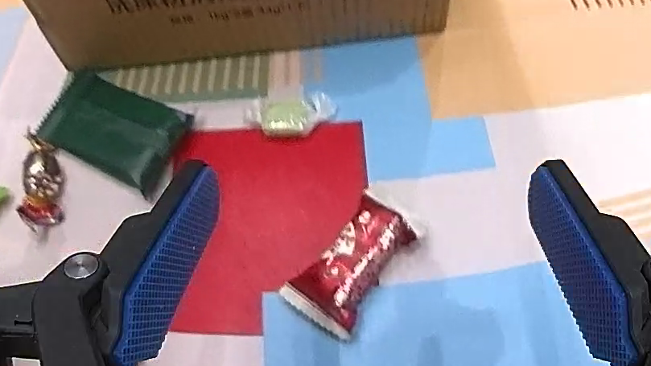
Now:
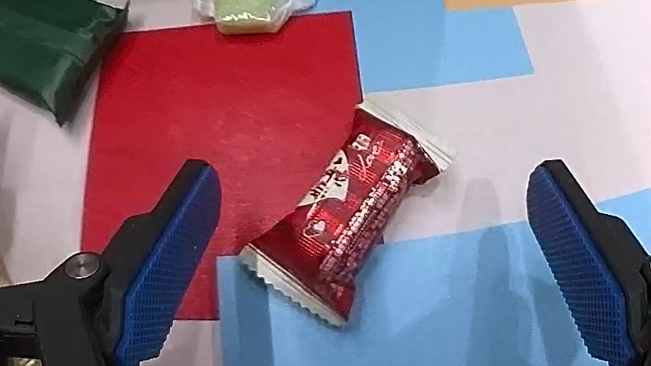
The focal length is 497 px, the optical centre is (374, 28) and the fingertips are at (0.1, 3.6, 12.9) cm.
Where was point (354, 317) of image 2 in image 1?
[356, 333]
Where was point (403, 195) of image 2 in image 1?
[392, 252]
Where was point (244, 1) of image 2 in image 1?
[282, 112]
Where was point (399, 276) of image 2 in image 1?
[390, 308]
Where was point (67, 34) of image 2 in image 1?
[146, 130]
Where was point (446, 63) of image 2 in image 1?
[429, 160]
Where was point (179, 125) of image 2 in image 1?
[234, 203]
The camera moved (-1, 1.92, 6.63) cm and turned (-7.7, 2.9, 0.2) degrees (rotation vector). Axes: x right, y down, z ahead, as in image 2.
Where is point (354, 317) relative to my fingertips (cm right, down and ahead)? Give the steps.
Match in image 1: (356, 333)
Lens distortion: too large to triangulate
Estimated depth ≈ 12.2 cm
Right of the camera ≈ -0.5 cm
Down from the camera ≈ 8.1 cm
Offset = (right, down, depth) - fingertips = (-0.5, 8.1, 12.2) - (0.1, 3.6, 12.9) = (-0.6, 4.5, -0.7) cm
If I closed now, would that point be between the fingertips? no
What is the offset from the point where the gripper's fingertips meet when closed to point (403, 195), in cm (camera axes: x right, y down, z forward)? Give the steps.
Match in image 1: (392, 252)
Lens distortion: large, but it mostly cancels out here
Corrected for the turn = (392, 252) rotated by (7.7, -2.9, -0.2) degrees = (367, 176)
Disparity in x = 367 - 403 = -36 px
Pixels from centre = 367 - 374 = -7 px
Depth = (focal length · move right - pixels from centre · move ahead) / disparity = (497 · (-1) - (-7) · 6.63) / (-36) = (-497 - (-46.41)) / (-36) = -450.59 / (-36) = 12.5 cm
Right of the camera ≈ 0.8 cm
Down from the camera ≈ 4.4 cm
Offset = (right, down, depth) - fingertips = (0.8, 4.4, 12.5) - (0.1, 3.6, 12.9) = (0.7, 0.8, -0.4) cm
If I closed now, would that point be between the fingertips? yes
